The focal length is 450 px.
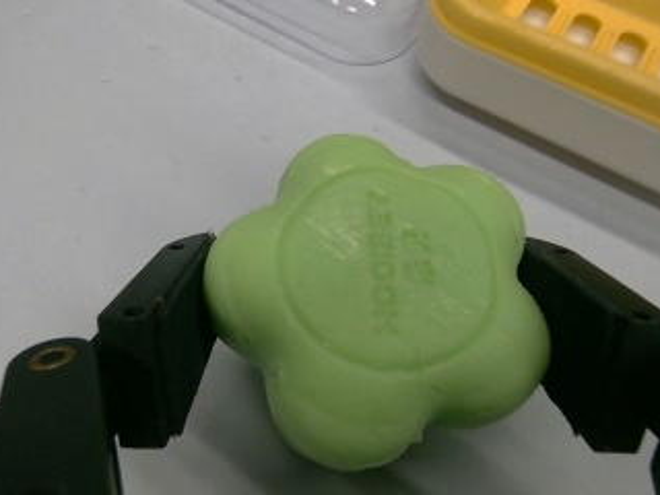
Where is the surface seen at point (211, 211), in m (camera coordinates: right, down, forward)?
(-0.036, -0.011, 0.135)

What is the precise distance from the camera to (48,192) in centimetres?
13.6

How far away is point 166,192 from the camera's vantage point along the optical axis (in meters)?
0.138

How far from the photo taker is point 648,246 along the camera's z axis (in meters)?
0.137

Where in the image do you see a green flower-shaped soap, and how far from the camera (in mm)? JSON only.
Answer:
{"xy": [382, 300], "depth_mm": 70}

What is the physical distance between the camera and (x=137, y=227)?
0.432ft

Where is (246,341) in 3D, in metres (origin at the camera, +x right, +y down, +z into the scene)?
(-0.014, 0.016, 0.075)

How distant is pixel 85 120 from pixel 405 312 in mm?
134

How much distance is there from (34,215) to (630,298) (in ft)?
0.493

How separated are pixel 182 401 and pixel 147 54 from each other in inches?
5.50

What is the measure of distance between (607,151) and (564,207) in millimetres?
20

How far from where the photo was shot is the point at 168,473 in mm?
104

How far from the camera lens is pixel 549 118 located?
0.136 metres

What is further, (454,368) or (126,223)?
(126,223)

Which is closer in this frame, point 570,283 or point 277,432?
point 570,283

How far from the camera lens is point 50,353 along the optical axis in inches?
2.50

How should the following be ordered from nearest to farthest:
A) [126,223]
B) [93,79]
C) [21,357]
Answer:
[21,357]
[126,223]
[93,79]

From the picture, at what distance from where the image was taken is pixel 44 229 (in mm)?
130
